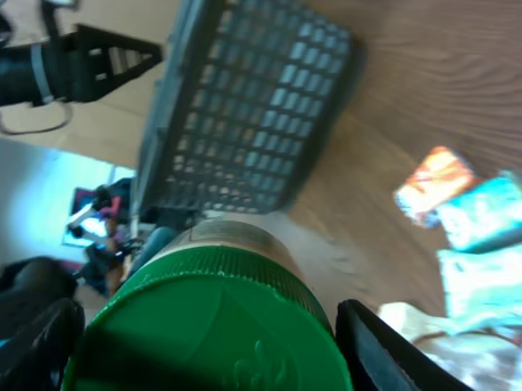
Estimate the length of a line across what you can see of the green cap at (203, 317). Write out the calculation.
Physical size ≈ 5.6 cm
Edges: (95, 318), (325, 317)
Size in pixels = √((325 - 95)² + (318 - 317)²) = 230 px
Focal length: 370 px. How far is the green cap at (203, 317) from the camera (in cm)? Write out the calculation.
Depth = focal length × physical size / size in pixels = 370 × 5.6 / 230 = 9.0 cm
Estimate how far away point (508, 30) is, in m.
0.365
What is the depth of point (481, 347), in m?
0.299
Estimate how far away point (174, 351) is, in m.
0.090
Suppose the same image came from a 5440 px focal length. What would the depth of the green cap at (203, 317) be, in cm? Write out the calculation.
Depth = focal length × physical size / size in pixels = 5440 × 5.6 / 230 = 132.5 cm
